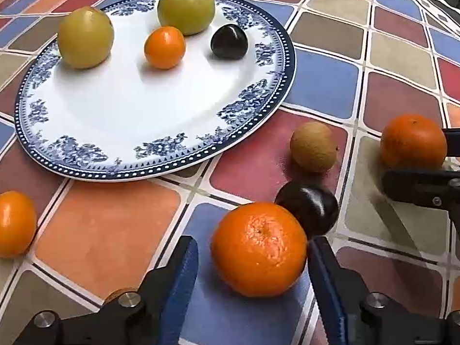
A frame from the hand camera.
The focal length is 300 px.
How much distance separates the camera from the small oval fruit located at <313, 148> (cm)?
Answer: ~15.1 centimetres
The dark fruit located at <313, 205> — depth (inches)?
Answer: ~5.1 inches
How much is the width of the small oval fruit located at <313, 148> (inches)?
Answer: ~1.0 inches
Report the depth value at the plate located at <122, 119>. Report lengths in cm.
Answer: ~17.7 centimetres
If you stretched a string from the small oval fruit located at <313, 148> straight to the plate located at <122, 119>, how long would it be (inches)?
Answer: ~4.7 inches
